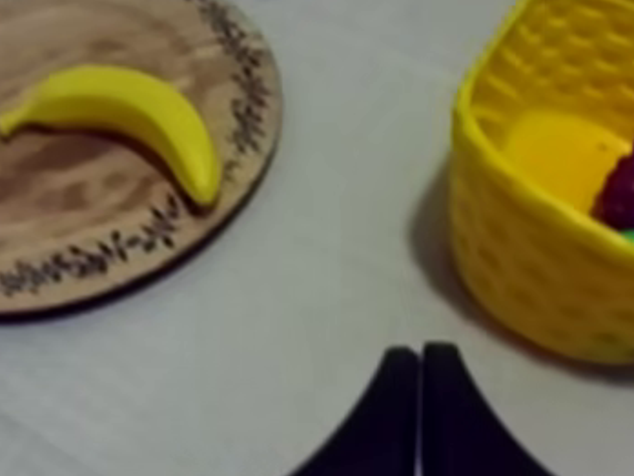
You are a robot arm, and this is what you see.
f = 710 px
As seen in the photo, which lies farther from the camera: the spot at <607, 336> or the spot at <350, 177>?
The spot at <350, 177>.
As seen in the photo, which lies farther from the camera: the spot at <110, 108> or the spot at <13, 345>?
The spot at <110, 108>.
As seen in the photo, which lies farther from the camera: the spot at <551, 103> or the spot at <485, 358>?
The spot at <551, 103>.
